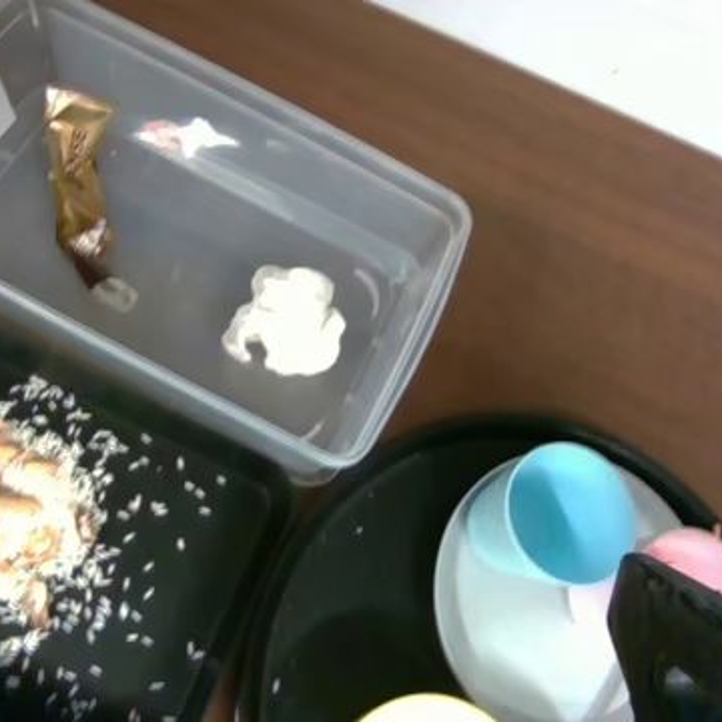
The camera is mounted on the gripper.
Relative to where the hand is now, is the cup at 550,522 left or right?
Right
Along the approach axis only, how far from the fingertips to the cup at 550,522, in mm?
About 228 mm
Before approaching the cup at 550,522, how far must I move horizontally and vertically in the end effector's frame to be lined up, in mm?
Right 146 mm, down 178 mm
